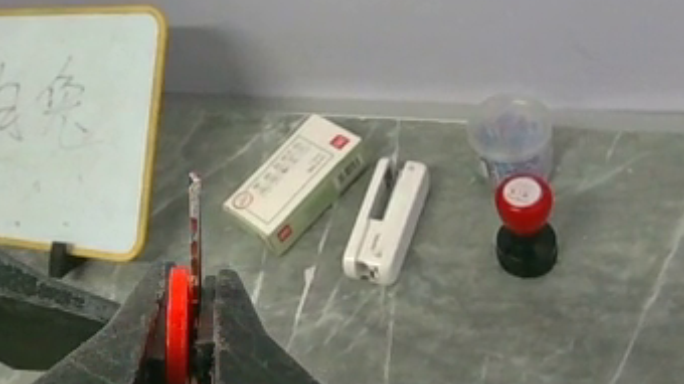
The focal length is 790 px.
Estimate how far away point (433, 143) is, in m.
0.654
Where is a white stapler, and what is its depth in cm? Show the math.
Position in the image: (399, 187)
Edges: (361, 211), (414, 230)
Size in pixels = √((414 − 361)² + (230 − 211)²) = 56 px
True size ≈ 4.1 cm
Distance from the camera = focal length × true size / size in pixels = 790 × 4.1 / 56 = 57.8 cm
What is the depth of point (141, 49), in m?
0.654
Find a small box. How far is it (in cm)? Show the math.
Position in the image: (318, 161)
Edges: (252, 230), (349, 130)
Size in pixels = √((349 − 252)² + (230 − 130)²) = 139 px
True size ≈ 11.4 cm
Distance from the camera = focal length × true size / size in pixels = 790 × 11.4 / 139 = 64.8 cm
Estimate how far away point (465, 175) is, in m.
0.624
